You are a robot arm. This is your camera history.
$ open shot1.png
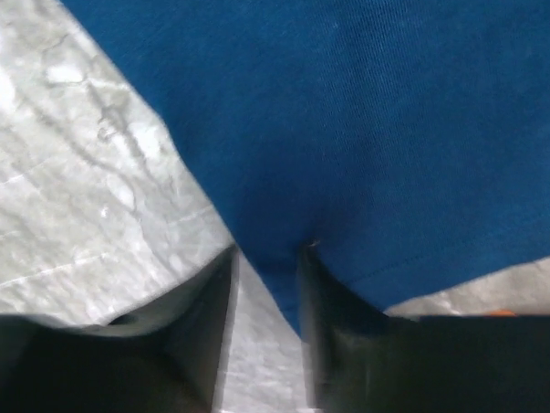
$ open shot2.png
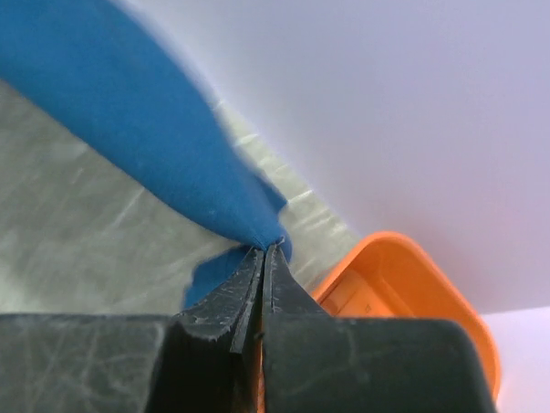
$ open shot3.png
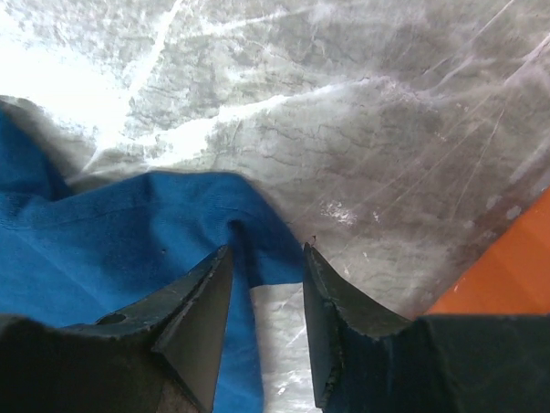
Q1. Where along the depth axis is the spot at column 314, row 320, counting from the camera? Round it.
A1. approx. 0.10 m

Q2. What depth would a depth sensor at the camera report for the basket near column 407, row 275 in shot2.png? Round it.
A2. approx. 0.54 m

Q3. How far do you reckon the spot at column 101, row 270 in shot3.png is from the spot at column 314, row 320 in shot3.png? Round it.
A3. approx. 0.09 m

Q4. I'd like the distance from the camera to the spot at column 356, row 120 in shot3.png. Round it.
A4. approx. 0.15 m

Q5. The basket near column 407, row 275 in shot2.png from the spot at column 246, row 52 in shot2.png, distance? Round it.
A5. approx. 0.43 m

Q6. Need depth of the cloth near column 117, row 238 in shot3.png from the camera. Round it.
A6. approx. 0.14 m

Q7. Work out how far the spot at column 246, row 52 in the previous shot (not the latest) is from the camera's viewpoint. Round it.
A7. approx. 0.58 m

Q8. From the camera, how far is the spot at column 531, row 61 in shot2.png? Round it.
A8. approx. 0.35 m

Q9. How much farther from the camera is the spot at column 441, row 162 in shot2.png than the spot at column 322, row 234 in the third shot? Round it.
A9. 0.31 m

